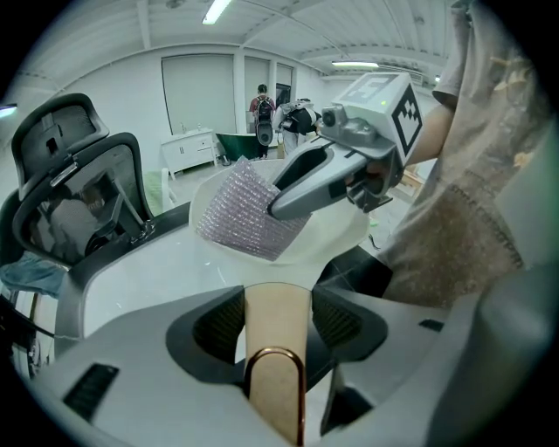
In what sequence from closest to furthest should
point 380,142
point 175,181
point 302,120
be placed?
point 380,142
point 302,120
point 175,181

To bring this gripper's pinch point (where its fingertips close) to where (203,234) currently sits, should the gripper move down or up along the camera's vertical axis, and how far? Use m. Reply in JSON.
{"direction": "up", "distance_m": 0.041}

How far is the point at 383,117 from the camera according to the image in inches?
2.74

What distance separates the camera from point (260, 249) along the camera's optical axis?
157mm

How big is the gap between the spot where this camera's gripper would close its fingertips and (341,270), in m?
0.153

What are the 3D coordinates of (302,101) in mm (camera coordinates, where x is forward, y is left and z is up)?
(1270, -301, 1500)

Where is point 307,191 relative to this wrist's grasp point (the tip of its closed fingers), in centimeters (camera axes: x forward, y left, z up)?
(0.0, -1.8, 8.0)

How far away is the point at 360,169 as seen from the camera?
102 millimetres

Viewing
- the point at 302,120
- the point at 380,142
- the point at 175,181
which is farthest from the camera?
the point at 175,181

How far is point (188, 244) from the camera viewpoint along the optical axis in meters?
0.257

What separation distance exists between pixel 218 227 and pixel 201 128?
3.446 m

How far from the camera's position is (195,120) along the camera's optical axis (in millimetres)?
2149

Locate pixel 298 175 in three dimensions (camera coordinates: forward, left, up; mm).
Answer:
(157, -25, 59)

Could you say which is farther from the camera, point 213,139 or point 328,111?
point 213,139

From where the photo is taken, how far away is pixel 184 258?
9.19 inches

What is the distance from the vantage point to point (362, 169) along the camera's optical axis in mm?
103

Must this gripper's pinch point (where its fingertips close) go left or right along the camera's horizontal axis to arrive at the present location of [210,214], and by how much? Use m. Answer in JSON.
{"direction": "left", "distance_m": 0.074}

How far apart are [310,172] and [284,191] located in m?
0.031

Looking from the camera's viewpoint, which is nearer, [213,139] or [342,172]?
[342,172]

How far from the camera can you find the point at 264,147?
254.0cm

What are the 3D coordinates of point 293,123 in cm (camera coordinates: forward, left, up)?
(142.4, -18.6, 125.5)

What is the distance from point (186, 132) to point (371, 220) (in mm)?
3693

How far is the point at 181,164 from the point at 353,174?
9.924 ft

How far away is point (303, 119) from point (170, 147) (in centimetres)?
233.1

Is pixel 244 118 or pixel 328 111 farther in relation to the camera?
pixel 244 118

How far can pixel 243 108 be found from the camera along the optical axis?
101.86 inches

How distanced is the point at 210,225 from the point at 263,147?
9.581ft
